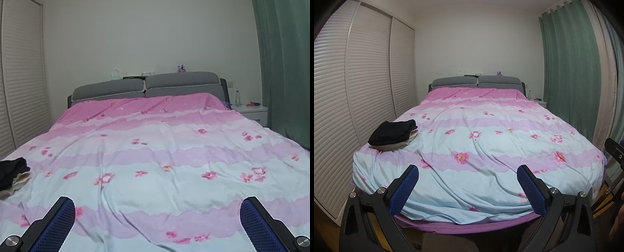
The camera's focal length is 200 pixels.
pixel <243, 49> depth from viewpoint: 2.42 meters.
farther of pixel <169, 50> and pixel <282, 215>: Pixel <169, 50>.
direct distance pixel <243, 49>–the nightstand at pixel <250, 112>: 0.87 meters.
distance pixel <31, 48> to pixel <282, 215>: 2.90 meters.
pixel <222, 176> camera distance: 0.70 meters.
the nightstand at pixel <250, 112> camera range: 2.37 meters.
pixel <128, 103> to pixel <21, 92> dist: 1.31 meters.
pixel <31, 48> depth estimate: 2.15 meters.
